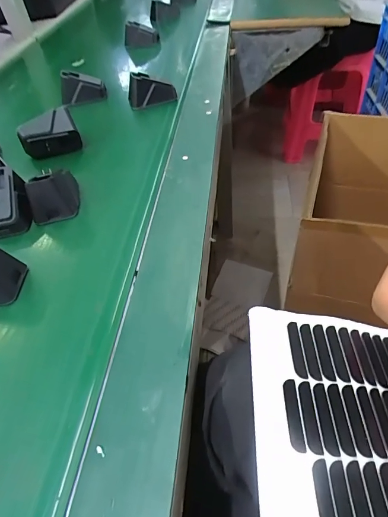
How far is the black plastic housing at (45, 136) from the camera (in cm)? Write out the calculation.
Edge pixels: (23, 149), (75, 125)
Actual size ≈ 7.0 cm
Apparent size = √((75 − 23)² + (149 − 125)²) = 57 px
Focal length ≈ 340 px
Depth = focal length × actual size / apparent size = 340 × 7.0 / 57 = 41.8 cm
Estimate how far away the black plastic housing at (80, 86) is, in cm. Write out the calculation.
Edge pixels: (60, 89), (106, 89)
Actual size ≈ 7.2 cm
Apparent size = 106 − 60 = 46 px
Depth = focal length × actual size / apparent size = 340 × 7.2 / 46 = 53.2 cm
